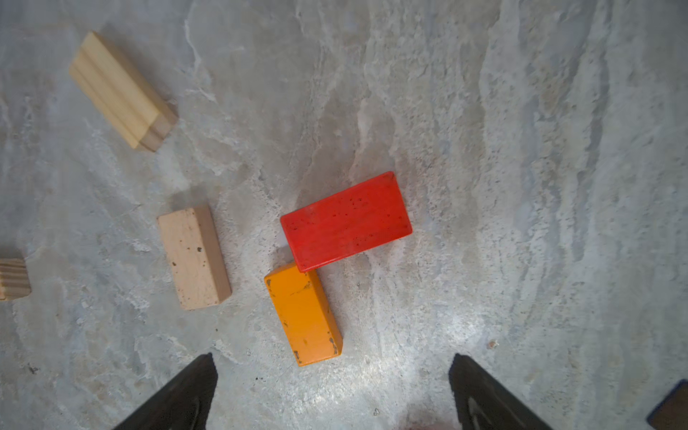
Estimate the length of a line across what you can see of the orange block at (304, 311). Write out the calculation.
Real size ≈ 5.9 cm
Endpoints: (286, 265), (323, 360)
Apparent size = √((323 − 286)² + (360 − 265)²) = 102 px
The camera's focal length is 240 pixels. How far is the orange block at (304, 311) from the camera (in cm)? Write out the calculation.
Distance = focal length × real size / apparent size = 240 × 5.9 / 102 = 13.9 cm
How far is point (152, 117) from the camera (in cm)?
14.2
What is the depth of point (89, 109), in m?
0.165
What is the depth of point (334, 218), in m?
0.119
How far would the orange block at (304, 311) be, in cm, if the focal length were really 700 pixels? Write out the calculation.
Distance = focal length × real size / apparent size = 700 × 5.9 / 102 = 40.5 cm
